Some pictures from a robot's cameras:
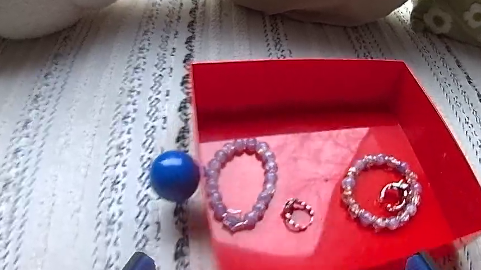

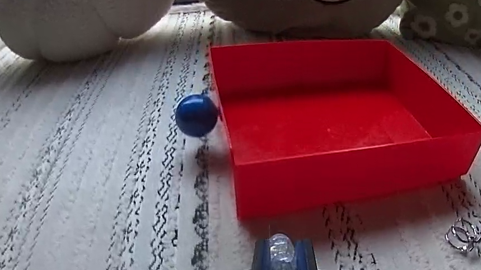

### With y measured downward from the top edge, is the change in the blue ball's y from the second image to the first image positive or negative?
Positive

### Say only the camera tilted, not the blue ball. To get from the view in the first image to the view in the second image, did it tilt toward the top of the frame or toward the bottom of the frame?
Toward the bottom of the frame

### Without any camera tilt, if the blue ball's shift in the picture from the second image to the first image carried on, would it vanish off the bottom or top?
Bottom

